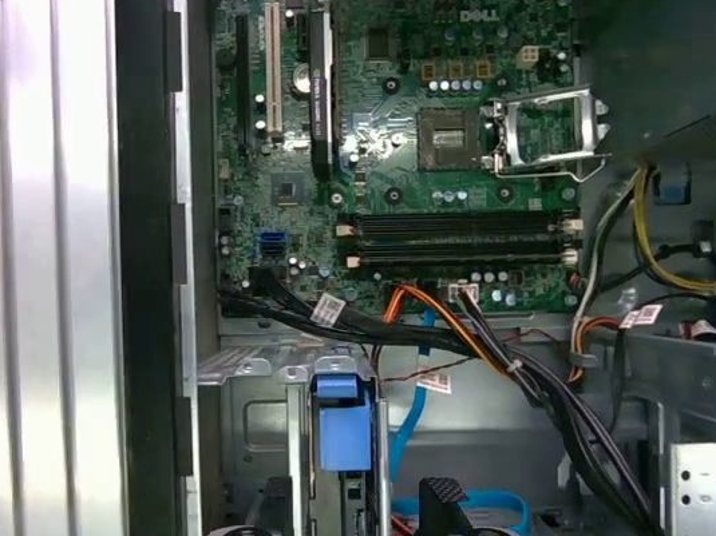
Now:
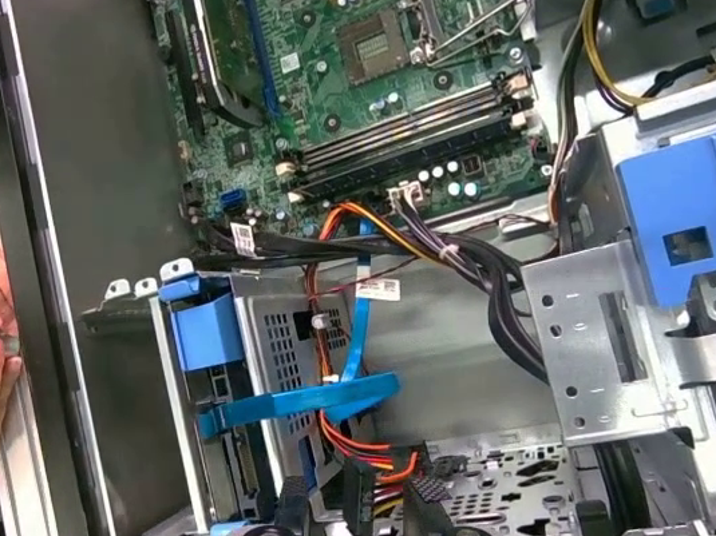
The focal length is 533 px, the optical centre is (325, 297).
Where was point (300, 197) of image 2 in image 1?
[358, 264]
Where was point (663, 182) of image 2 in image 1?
out of view
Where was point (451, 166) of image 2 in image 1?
[502, 275]
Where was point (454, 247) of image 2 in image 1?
[519, 364]
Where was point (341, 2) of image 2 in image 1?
[433, 86]
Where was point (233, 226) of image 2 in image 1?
[325, 296]
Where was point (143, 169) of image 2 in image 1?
[202, 191]
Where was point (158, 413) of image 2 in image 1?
hidden
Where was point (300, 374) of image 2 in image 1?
hidden
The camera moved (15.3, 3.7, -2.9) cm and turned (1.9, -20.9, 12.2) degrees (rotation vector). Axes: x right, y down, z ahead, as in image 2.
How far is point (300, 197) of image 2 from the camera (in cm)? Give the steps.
Same point in image 1: (358, 264)
Lens distortion: small
Corrected for the turn = (358, 264) rotated by (-1.9, 20.9, -12.2) degrees = (558, 251)
Disparity in x = 558 − 300 = 258 px
Pixels from centre = 558 − 325 = 233 px
Depth = (focal length × move right − pixels from centre × move ahead) ÷ disparity = (533 × 15.3 − 233 × (-2.9)) ÷ 258 = (8154.9 − (-675.7)) ÷ 258 = 8830.6 ÷ 258 = 34.2 cm
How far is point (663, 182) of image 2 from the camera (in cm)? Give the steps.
Same point in image 1: out of view, so can't triangulate
Depth ≈ 15.4 cm
